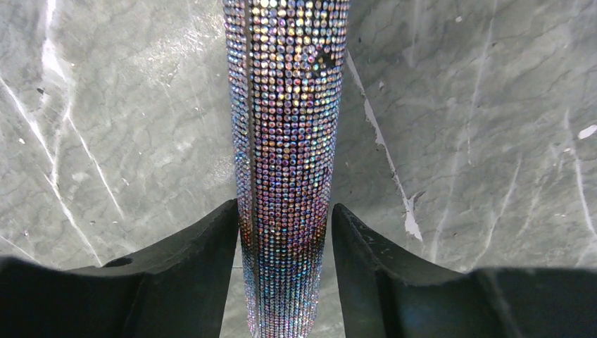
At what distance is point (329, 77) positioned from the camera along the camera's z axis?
9.1 centimetres

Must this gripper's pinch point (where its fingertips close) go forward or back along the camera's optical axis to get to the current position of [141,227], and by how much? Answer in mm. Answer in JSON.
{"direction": "forward", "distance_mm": 20}

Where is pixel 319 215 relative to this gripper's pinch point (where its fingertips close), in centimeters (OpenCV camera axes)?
(1.4, -0.1, -3.3)

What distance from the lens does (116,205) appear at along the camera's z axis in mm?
163

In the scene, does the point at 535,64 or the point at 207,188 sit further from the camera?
the point at 207,188

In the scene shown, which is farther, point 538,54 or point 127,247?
point 127,247

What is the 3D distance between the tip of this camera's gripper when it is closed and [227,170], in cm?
3.4

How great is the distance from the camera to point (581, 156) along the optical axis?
0.464 feet

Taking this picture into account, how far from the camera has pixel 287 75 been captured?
0.09 meters

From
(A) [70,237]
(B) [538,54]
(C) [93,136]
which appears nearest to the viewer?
(B) [538,54]

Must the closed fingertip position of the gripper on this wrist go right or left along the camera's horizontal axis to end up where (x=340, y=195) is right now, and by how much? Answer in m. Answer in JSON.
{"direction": "right", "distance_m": 0.028}

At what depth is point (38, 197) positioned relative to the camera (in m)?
0.16

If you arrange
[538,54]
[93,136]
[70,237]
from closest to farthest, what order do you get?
[538,54] < [93,136] < [70,237]

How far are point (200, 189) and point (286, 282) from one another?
0.07 meters

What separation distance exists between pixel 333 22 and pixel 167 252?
0.08 m

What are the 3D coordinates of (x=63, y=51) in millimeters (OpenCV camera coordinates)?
(-98, -50, 126)

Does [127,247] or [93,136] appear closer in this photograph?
[93,136]

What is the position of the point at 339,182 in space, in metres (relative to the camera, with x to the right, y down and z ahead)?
(0.021, 0.006, 0.152)

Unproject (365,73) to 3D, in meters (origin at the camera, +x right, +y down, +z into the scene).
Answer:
(0.028, -0.041, 0.126)

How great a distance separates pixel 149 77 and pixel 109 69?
1.7 centimetres

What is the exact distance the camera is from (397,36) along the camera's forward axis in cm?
11.9

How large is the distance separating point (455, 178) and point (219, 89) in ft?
0.39

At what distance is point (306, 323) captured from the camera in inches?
5.78

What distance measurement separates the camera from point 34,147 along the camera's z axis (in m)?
0.15

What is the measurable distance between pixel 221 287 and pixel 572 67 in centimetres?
16.8

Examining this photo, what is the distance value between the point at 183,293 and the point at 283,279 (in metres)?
0.05

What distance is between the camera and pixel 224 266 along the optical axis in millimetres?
124
